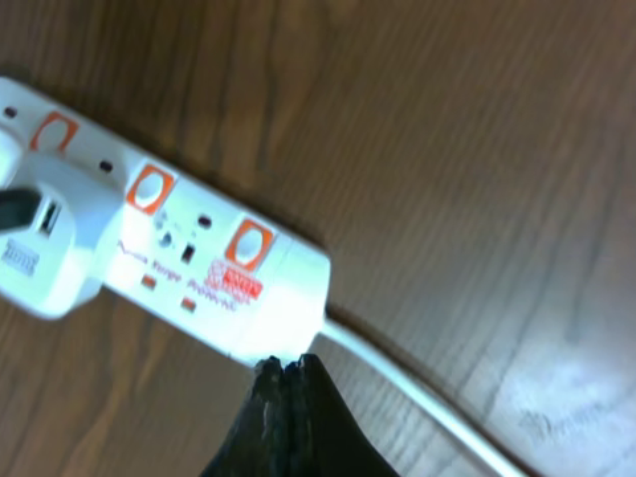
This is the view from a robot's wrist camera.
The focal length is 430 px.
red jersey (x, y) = no red jersey visible
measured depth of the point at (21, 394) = 0.240 m
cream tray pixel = no cream tray visible
